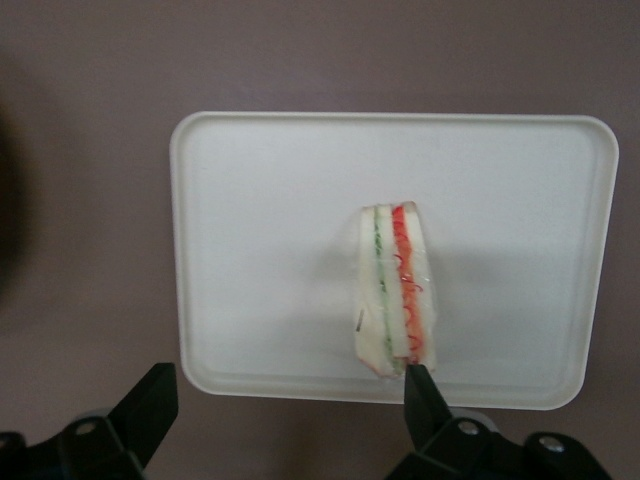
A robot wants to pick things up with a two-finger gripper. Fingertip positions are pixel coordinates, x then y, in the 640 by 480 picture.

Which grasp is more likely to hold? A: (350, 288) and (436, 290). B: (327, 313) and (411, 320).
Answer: A

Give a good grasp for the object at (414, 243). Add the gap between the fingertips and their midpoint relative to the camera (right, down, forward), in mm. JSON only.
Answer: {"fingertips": [[345, 290], [441, 286]], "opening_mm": 85, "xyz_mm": [62, 38, 343]}

